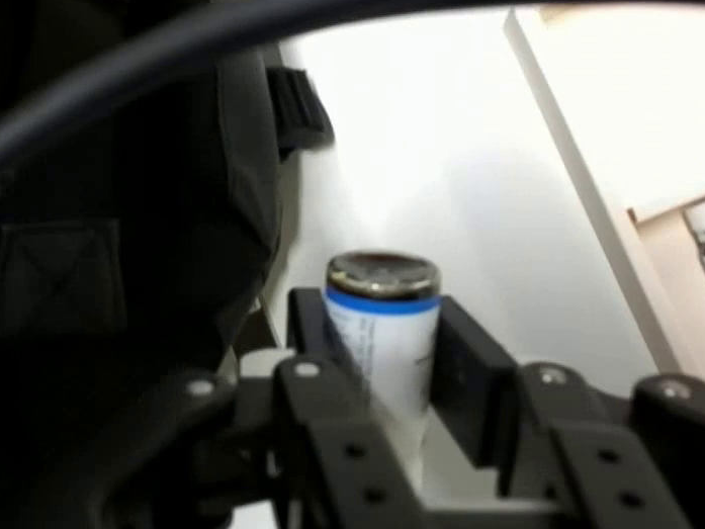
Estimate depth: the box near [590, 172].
~297 millimeters
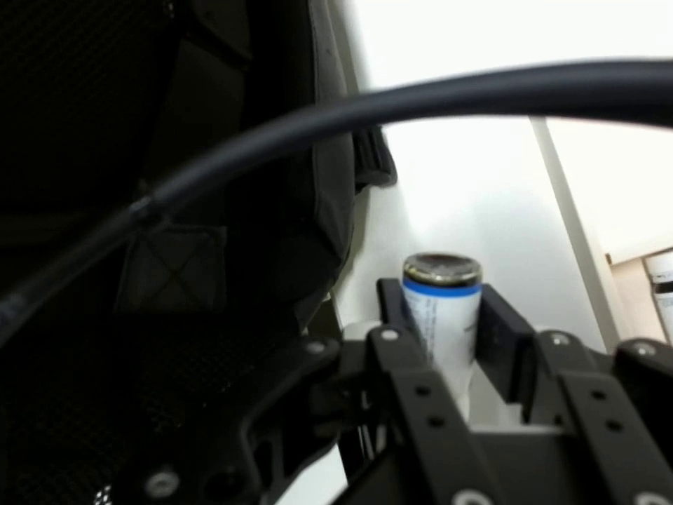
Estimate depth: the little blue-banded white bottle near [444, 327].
~151 millimeters
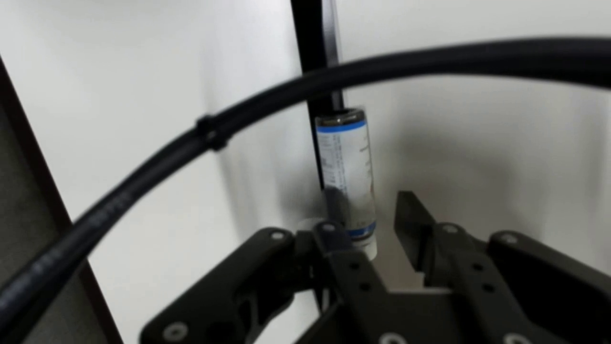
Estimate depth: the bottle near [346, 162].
~170 millimeters
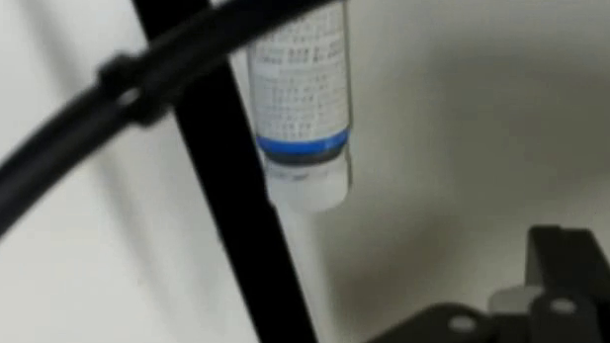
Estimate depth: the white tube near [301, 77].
~181 millimeters
